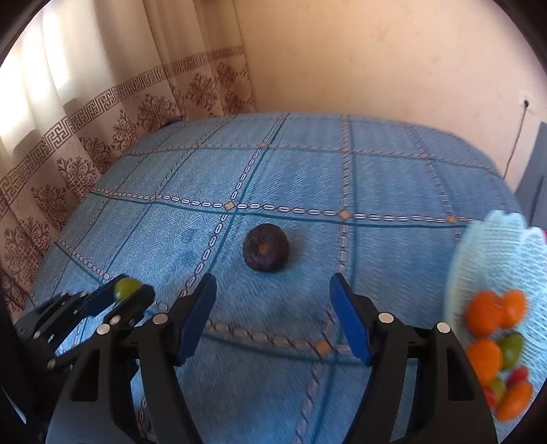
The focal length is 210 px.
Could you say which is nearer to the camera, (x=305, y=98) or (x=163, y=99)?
(x=163, y=99)

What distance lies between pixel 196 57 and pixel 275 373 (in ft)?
2.592

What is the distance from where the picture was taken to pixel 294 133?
333 millimetres

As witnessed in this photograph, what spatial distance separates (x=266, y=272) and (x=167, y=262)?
0.107m

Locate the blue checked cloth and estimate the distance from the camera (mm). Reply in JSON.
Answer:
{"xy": [376, 178], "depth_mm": 231}

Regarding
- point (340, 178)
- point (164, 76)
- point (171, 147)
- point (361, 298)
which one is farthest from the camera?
point (164, 76)

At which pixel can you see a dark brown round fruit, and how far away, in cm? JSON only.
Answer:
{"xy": [266, 248], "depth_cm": 17.0}

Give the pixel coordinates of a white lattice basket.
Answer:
[496,246]

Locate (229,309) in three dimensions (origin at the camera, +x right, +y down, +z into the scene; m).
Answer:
(-0.035, 0.071, 0.161)

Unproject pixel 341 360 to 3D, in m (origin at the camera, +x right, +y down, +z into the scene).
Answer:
(0.050, 0.098, 0.122)

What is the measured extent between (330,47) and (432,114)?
563 mm

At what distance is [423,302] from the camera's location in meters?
0.131

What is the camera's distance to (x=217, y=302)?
16.6 centimetres

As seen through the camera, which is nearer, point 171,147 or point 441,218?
point 441,218

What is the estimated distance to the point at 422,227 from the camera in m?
0.173

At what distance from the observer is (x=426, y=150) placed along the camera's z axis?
25.4 cm

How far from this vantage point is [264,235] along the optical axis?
0.174m

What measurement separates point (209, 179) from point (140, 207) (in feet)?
0.368

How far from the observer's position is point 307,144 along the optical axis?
302 millimetres

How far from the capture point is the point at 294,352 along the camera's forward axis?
5.20 inches
